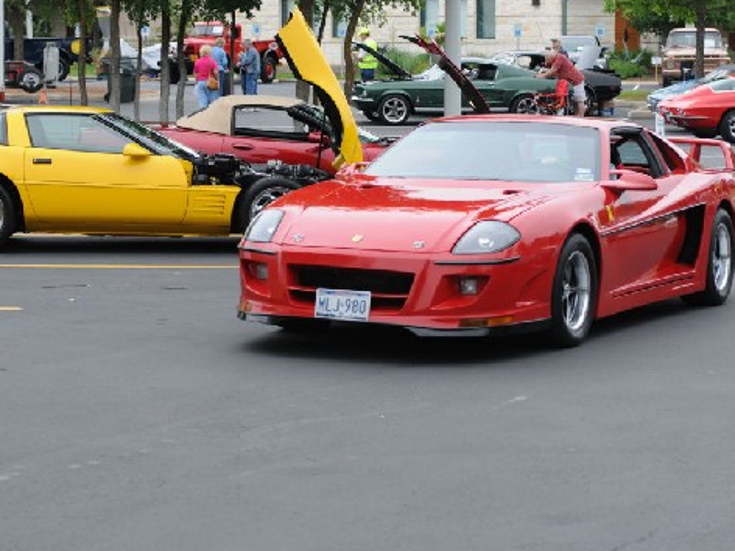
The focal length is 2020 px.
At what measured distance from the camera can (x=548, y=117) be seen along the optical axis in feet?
41.8

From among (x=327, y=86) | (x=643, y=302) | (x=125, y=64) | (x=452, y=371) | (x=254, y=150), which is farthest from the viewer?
(x=125, y=64)

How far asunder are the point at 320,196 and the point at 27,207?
567 centimetres

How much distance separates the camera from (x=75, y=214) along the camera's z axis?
653 inches

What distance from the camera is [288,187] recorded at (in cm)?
1713

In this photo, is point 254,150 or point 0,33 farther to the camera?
point 0,33

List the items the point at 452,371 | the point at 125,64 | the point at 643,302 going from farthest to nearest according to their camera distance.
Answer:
the point at 125,64 → the point at 643,302 → the point at 452,371

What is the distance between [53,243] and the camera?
18.1 metres

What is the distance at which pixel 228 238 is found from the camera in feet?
61.7

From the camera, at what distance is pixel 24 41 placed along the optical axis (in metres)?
67.9

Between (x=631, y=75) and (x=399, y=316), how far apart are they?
62842mm

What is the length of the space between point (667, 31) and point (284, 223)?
213 feet

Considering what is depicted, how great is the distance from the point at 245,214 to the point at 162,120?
65.6ft

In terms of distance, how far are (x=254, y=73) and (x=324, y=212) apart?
104 feet

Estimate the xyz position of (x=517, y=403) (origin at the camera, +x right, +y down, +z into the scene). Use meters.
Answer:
(0.70, 0.60, 9.45)

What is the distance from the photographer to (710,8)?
63.9 metres

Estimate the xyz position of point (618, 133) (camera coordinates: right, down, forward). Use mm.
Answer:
(1588, -900, 12730)

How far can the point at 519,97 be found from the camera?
42.6 m

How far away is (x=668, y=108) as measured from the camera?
127ft

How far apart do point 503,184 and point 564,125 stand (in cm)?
95

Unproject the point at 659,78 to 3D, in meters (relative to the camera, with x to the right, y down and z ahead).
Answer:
(10.08, -6.80, 69.61)

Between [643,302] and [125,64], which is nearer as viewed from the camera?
[643,302]
